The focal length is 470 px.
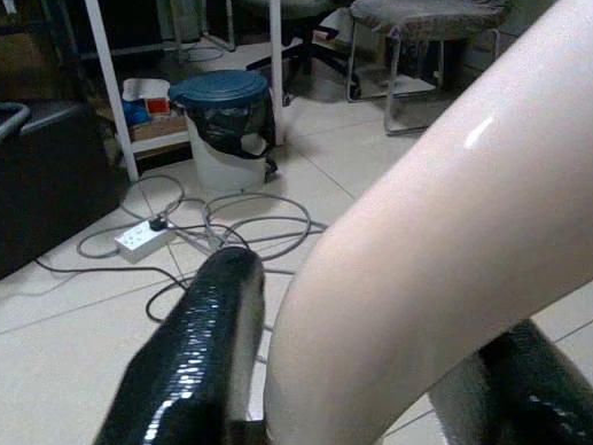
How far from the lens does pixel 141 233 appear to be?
3.872 ft

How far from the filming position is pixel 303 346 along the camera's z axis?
0.202ft

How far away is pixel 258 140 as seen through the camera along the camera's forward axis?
128.7 centimetres

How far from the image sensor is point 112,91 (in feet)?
4.251

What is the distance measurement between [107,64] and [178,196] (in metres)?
0.409

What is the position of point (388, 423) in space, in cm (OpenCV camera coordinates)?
(1.5, 3.2, 7.3)

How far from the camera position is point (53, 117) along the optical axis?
1106mm

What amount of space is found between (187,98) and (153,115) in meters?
0.329

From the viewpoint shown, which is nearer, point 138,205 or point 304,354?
point 304,354

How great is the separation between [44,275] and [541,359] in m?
1.239

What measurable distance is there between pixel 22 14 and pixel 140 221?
61.5cm

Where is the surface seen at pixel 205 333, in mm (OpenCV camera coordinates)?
(-12, 15, 61)

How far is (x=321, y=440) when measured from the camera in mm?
66

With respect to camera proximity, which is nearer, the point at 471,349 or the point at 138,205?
the point at 471,349

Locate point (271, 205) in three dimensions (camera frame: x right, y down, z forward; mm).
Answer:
(-73, -47, 1331)

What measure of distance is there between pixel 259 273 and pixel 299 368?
28 mm

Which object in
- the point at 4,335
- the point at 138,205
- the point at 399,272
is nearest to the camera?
the point at 399,272

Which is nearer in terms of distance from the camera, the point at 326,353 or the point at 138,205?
the point at 326,353

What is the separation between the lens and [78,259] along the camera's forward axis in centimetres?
116.1

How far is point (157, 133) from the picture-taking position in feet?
4.781

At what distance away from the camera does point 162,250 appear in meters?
1.178

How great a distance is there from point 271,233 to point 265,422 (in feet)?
3.768

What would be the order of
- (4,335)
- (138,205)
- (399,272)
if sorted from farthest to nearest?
(138,205) > (4,335) > (399,272)
